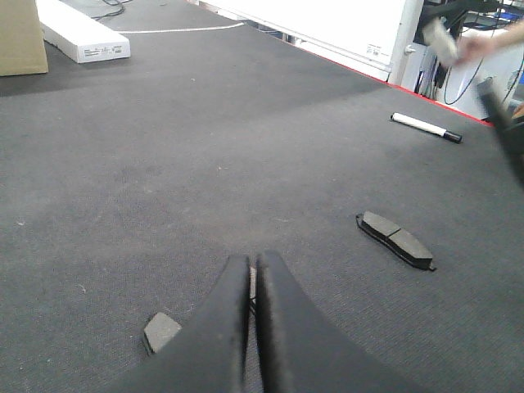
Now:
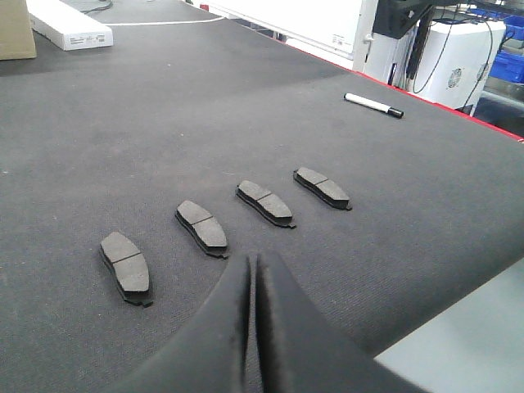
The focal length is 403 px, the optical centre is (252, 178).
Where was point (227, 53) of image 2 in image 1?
[253, 65]
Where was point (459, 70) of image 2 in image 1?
[491, 78]
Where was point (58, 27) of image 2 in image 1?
[71, 38]
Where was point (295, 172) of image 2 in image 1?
[359, 217]
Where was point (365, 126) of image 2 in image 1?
[422, 154]
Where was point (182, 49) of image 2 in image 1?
[205, 60]
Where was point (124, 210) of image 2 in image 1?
[166, 276]
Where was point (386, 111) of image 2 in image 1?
[441, 135]
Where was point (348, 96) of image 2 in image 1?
[396, 116]
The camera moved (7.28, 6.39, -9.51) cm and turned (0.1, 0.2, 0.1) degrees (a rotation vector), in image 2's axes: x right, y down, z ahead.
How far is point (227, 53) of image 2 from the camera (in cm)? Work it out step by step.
Match in image 1: (253, 65)
Lens distortion: small
Corrected for the turn = (253, 65) rotated by (-0.1, -0.2, -0.1) degrees = (251, 66)
Disparity in x = 251 - 227 = 24 px
Pixels from centre = 251 - 252 = -1 px
Depth = (focal length * move right - pixels from centre * move ahead) / disparity = (403 * 7.28 - (-1) * (-9.51)) / 24 = (2933.84 - 9.51) / 24 = 2924.33 / 24 = 121.8 cm
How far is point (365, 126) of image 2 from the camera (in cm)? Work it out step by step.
Match in image 1: (422, 154)
Lens distortion: small
Corrected for the turn = (422, 154) rotated by (-0.1, -0.2, -0.1) degrees = (420, 154)
Disparity in x = 420 - 365 = 55 px
Pixels from centre = 420 - 252 = 168 px
Depth = (focal length * move right - pixels from centre * move ahead) / disparity = (403 * 7.28 - 168 * (-9.51)) / 55 = (2933.84 - (-1597.68)) / 55 = 4531.52 / 55 = 82.4 cm
